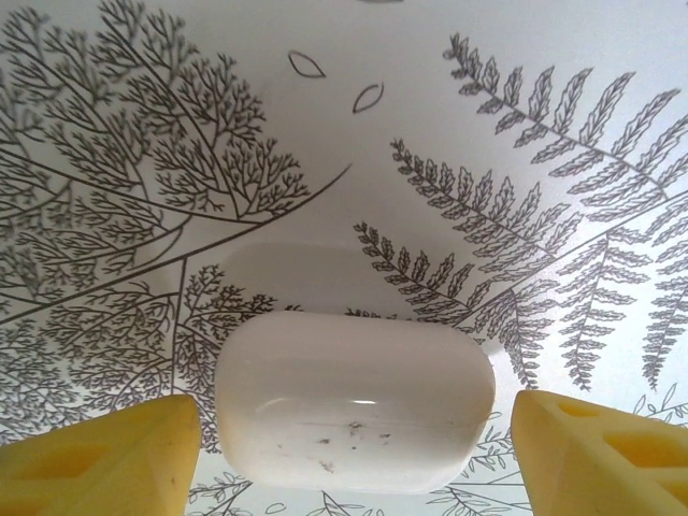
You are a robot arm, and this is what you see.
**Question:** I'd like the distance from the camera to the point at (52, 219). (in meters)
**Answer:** 0.084 m.

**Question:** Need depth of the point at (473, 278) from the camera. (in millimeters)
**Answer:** 94 mm.

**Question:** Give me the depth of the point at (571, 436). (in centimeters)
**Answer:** 7.0 cm.

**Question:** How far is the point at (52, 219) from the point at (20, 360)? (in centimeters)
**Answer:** 4.1 cm.

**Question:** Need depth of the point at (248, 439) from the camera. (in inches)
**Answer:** 3.3 in.

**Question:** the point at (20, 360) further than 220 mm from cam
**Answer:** Nope.

